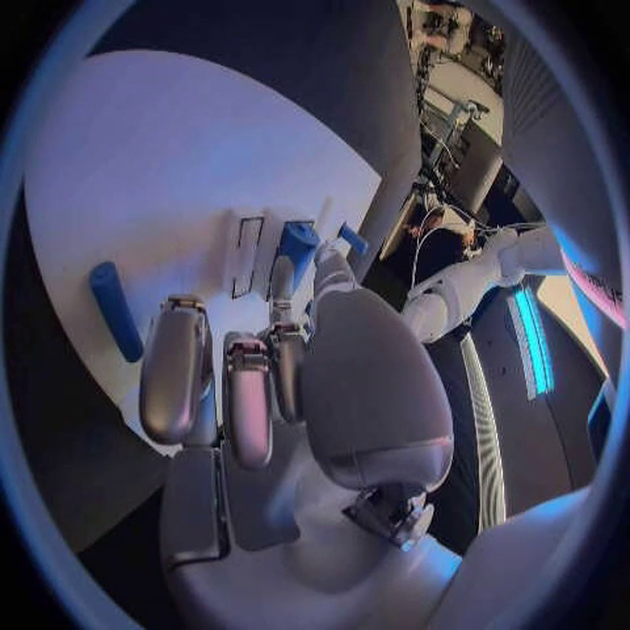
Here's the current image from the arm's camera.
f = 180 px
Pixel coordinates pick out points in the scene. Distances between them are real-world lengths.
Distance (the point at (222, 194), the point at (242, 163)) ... 1.9 cm
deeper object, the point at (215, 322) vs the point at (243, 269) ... the point at (215, 322)
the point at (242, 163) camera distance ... 8.7 cm
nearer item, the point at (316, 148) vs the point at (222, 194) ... the point at (222, 194)
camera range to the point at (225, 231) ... 10.6 cm
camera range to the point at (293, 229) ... 12.7 cm
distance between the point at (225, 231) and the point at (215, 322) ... 7.0 cm
